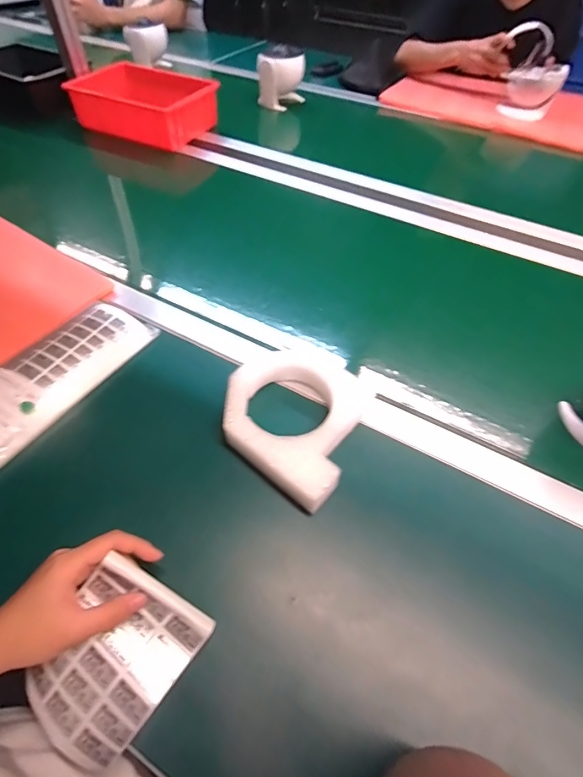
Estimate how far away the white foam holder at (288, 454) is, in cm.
45.0
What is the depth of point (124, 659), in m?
0.296
